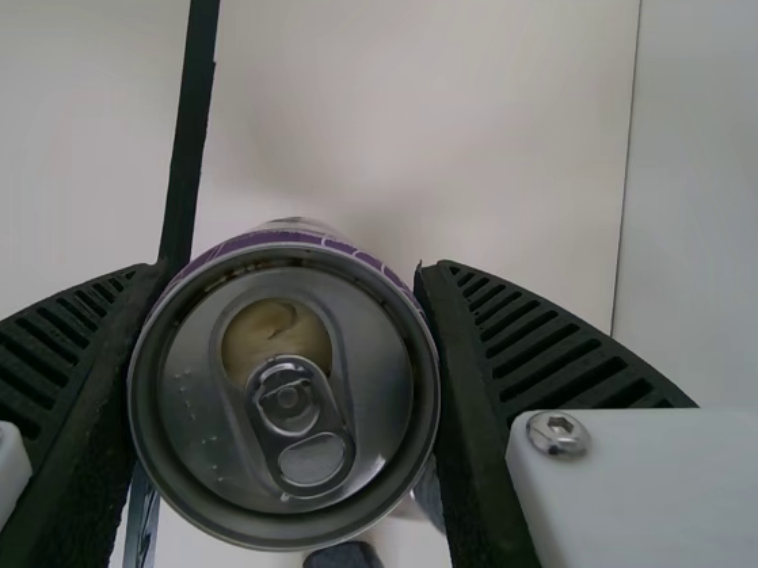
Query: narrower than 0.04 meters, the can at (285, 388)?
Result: nope
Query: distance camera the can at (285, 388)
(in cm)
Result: roughly 9.2 centimeters
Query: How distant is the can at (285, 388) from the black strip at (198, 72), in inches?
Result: roughly 11.4 inches
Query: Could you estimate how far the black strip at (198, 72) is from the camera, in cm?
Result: roughly 33.8 centimeters
